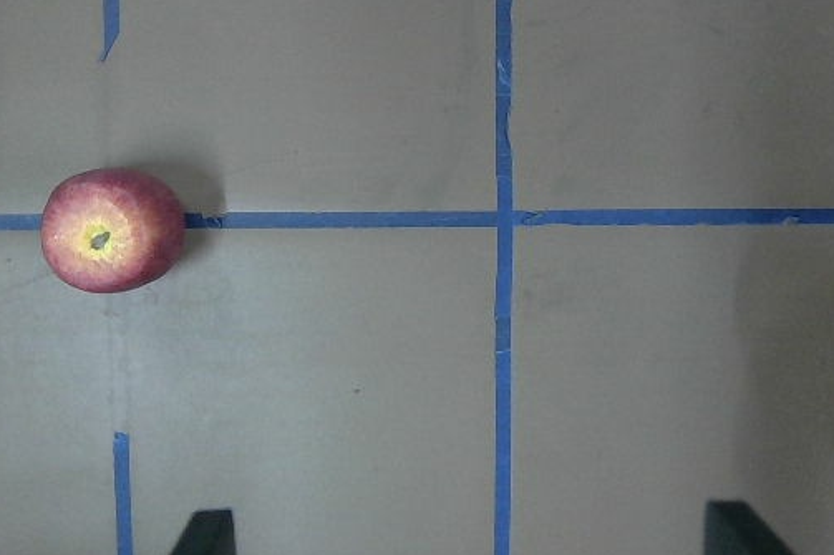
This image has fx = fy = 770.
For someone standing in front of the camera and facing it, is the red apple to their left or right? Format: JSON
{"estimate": "right"}
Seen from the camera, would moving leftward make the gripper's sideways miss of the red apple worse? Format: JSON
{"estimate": "no"}
